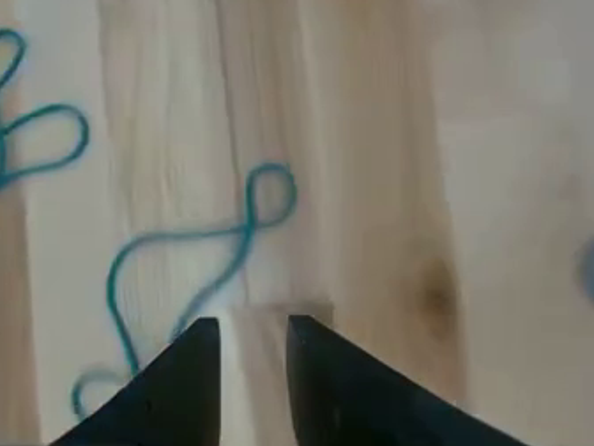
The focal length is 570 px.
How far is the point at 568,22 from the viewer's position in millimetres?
214

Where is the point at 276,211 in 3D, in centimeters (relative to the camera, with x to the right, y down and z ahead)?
(-0.9, -0.4, 22.4)

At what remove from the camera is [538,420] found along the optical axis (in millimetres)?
204

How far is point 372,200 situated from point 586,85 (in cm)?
7.9

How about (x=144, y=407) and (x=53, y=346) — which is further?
(x=53, y=346)

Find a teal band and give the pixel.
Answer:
(202, 264)

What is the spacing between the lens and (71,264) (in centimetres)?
23.6

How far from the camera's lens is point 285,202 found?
0.224 m

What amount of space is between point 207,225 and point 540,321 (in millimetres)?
123

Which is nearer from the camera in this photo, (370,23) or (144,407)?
(144,407)

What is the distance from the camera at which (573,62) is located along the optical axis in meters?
0.213

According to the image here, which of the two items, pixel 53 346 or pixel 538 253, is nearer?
pixel 538 253

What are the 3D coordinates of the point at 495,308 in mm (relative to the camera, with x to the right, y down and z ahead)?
(67, 30, 209)

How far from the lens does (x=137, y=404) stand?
67mm

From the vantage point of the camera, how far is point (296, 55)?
0.228 metres

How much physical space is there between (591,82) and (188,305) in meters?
0.163

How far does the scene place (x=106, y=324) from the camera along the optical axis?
231 mm
